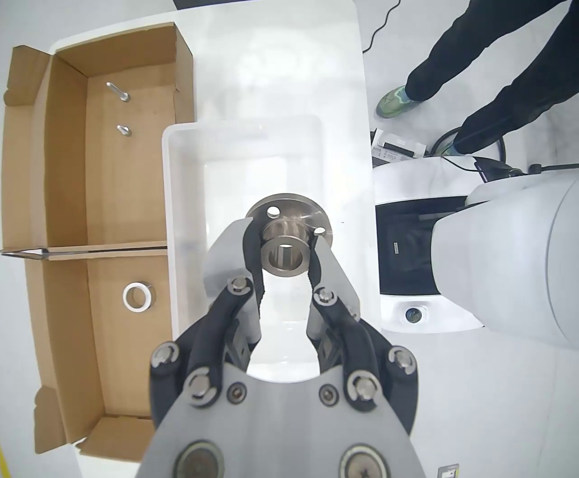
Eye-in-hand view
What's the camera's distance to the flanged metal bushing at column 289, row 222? I'd say 4.9 inches.
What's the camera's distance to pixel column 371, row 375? I'd say 2.4 inches.
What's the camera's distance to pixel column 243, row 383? I'd say 2.4 inches.
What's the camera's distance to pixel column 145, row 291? I'd say 13.1 inches.
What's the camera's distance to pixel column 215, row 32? I'd say 13.9 inches.
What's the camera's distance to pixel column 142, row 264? I'd say 13.7 inches.
